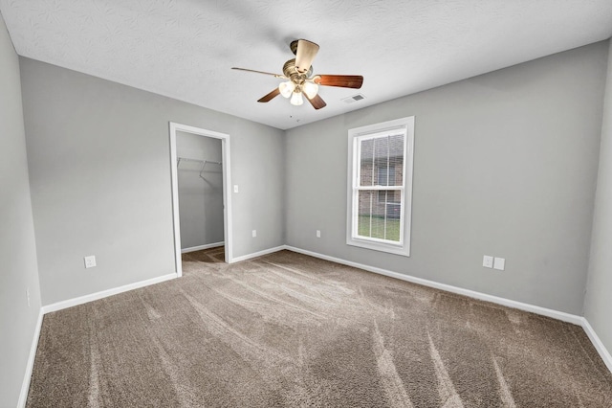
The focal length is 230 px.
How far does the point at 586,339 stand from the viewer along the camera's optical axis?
182 centimetres

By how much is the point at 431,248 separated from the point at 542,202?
1.11 meters

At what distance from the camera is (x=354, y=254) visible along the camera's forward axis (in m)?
3.59

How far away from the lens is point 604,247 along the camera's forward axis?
1724 millimetres

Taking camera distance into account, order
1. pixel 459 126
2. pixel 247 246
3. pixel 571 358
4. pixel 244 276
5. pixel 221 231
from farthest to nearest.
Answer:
pixel 221 231, pixel 247 246, pixel 244 276, pixel 459 126, pixel 571 358

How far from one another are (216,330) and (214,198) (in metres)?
3.41

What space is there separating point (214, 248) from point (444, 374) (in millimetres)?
4343

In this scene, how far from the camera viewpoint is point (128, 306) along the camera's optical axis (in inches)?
93.7

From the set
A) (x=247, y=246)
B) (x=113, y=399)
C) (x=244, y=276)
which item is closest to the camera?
(x=113, y=399)

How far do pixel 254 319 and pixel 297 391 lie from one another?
885mm

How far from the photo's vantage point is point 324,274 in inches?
129

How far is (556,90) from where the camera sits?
2.04 metres

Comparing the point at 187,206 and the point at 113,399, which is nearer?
the point at 113,399

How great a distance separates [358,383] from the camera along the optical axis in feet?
4.67

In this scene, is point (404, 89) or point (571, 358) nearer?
point (571, 358)

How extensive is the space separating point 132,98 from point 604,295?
4835 millimetres

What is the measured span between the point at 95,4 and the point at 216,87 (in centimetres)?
127

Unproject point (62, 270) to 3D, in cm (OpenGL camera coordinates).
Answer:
(-250, -68, -232)

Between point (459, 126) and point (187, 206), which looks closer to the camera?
point (459, 126)

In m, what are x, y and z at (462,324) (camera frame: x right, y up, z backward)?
(1.41, -1.08, -2.03)

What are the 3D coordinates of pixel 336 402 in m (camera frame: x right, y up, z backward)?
(0.17, -1.14, -1.30)

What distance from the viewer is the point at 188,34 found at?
1806 mm

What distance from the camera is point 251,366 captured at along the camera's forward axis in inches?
61.7
